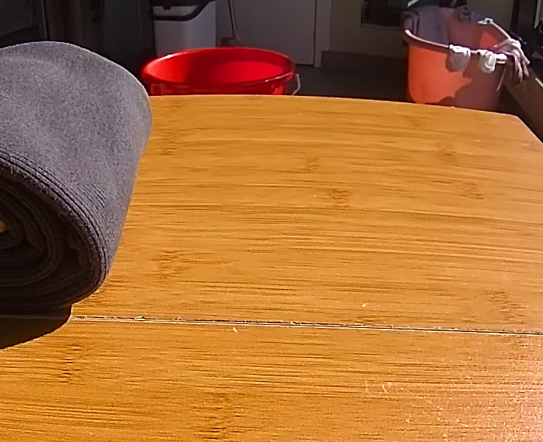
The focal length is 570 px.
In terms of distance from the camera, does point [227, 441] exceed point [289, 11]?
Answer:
No
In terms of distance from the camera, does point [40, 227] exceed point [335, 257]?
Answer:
No
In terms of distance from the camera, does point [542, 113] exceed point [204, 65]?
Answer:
Yes
